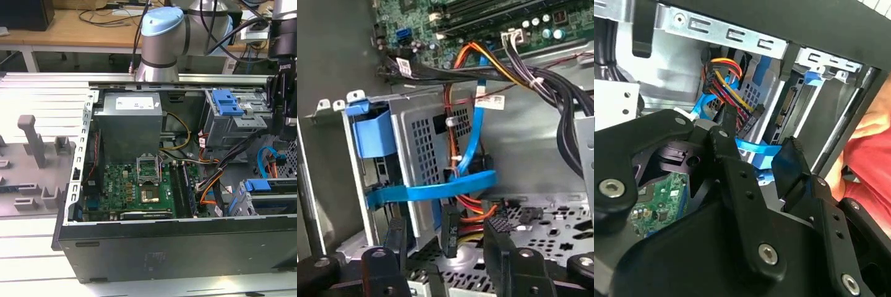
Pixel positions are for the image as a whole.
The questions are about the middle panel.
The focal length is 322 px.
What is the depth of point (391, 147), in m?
0.225
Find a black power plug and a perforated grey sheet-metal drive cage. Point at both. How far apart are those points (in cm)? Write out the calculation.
Black power plug: pixel (449, 227), depth ~ 16.6 cm
Perforated grey sheet-metal drive cage: pixel (420, 136), depth ~ 24.9 cm
Offset in the image plane ~ 4.3 cm
Depth offset = 24.9 - 16.6 = 8.3 cm
Straight-line distance = sqrt(offset in the image plane**2 + depth offset**2) = sqrt(4.3**2 + 8.3**2) = 9.3 cm
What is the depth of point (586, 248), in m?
0.224
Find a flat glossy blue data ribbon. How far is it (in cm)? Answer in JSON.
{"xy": [436, 189], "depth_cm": 17.5}
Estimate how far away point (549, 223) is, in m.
0.274
